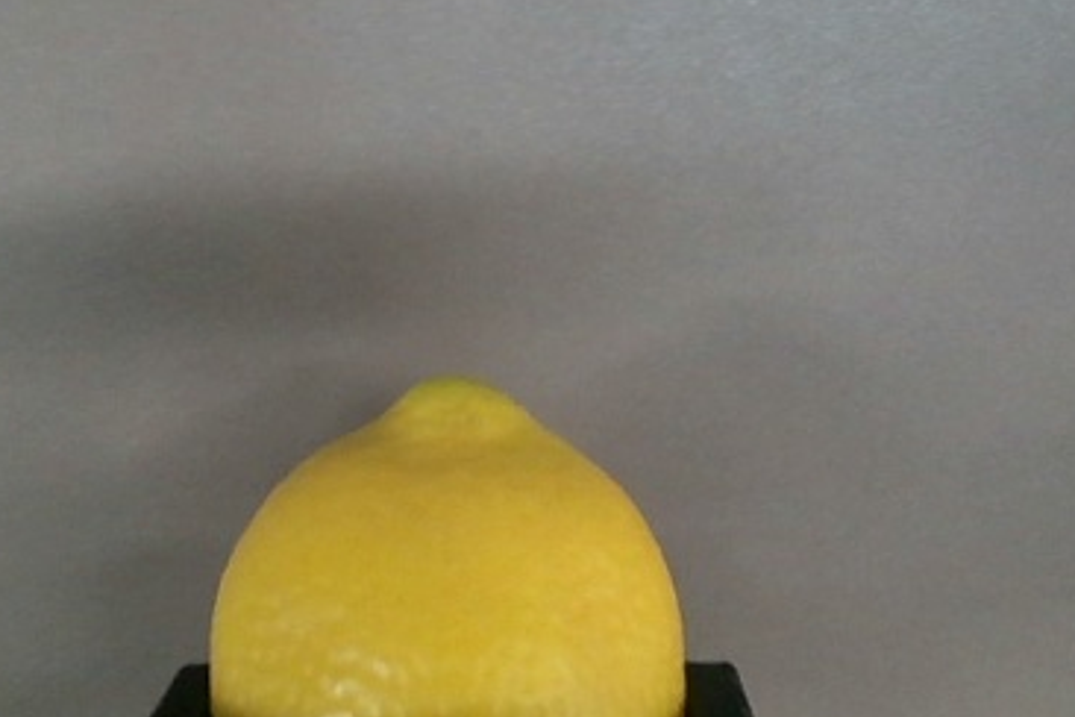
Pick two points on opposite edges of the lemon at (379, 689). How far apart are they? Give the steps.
True size ≈ 5.9 cm
Opposite edges: (212, 689), (682, 689)
Apparent size = 682 − 212 = 470 px
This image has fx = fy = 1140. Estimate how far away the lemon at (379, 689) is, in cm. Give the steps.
Distance from the camera = focal length × true size / apparent size = 1140 × 5.9 / 470 = 14.3 cm
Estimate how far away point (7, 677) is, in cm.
24.0
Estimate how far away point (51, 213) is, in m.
0.22
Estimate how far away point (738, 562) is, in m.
0.23
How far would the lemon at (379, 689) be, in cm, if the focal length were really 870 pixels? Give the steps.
Distance from the camera = focal length × true size / apparent size = 870 × 5.9 / 470 = 10.9 cm
